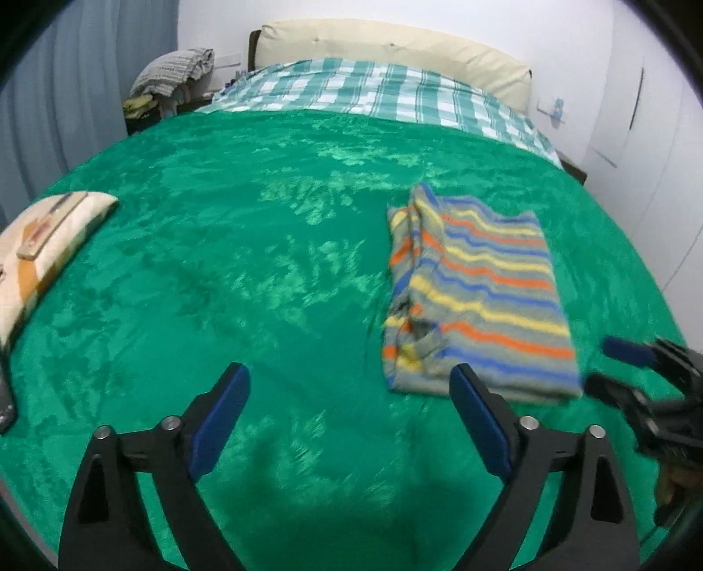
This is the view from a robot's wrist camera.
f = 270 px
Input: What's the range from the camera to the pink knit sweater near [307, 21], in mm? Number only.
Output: no pink knit sweater in this image
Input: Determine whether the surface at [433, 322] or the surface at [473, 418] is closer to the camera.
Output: surface at [473, 418]
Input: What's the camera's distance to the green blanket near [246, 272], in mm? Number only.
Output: 280
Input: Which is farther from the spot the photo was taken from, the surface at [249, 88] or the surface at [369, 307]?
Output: surface at [249, 88]
